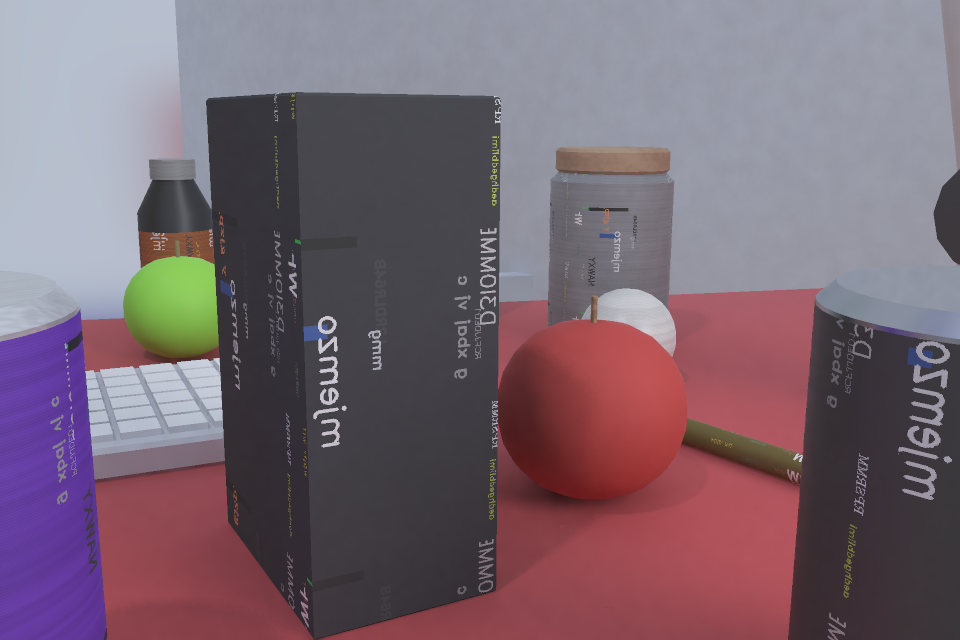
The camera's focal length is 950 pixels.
The direct distance between the jar at (608, 226) and the box at (360, 345) works out to 0.337 meters.
The depth of the jar at (608, 226) is 0.570 meters.
The actual distance between the point at (959, 529) and the point at (957, 468) is close to 0.012 meters.
Given the box at (360, 345) and the point at (959, 529), the farther one from the lens is the box at (360, 345).
Of the point at (957, 468) and the point at (594, 459), the one nearer the lens is the point at (957, 468).
The distance from the camera to the point at (565, 291) is 0.592 meters.
The distance between the camera and the point at (474, 445) comes out to 0.282 meters.
The range from the camera to the point at (332, 507) is 0.263 meters.
